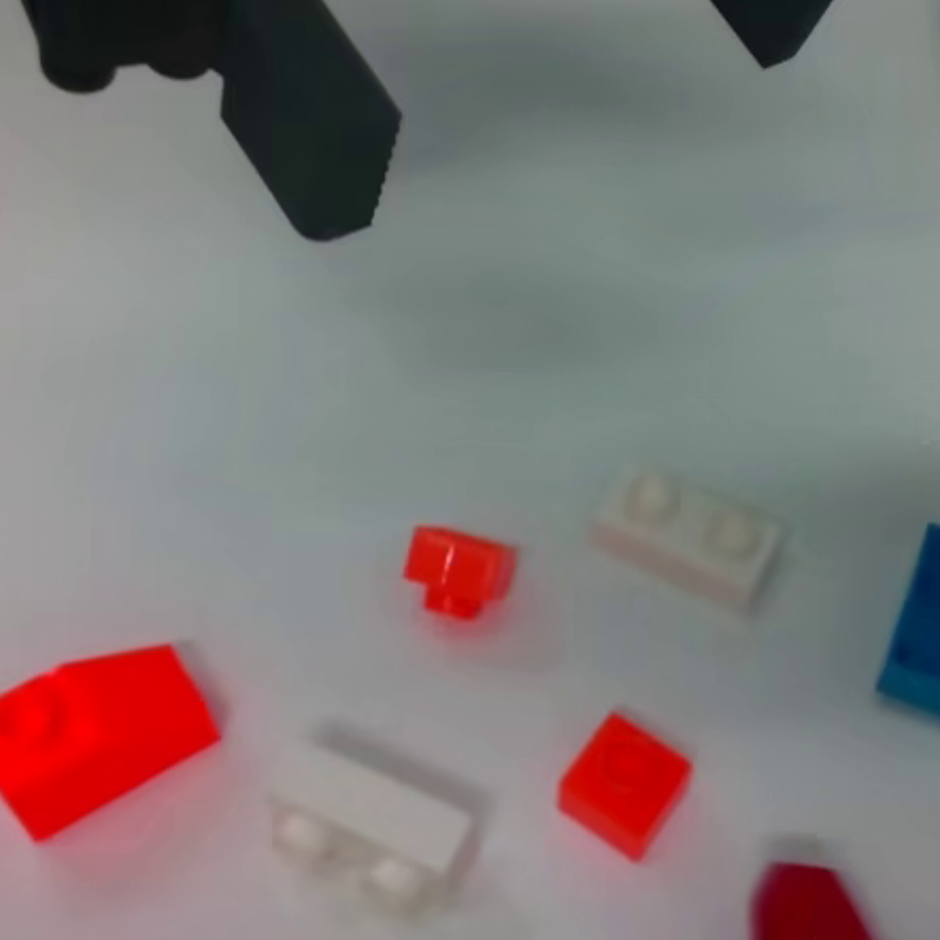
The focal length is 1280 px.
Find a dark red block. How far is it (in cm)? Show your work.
Location: (804, 907)
Endpoints: (751, 901), (853, 901)
Size in pixels = 853 - 751 = 102 px
True size ≈ 1.6 cm
Distance = focal length * true size / size in pixels = 1280 * 1.6 / 102 = 20.1 cm
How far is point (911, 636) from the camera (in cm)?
21.3
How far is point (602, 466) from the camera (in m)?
0.247
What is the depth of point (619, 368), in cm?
26.2
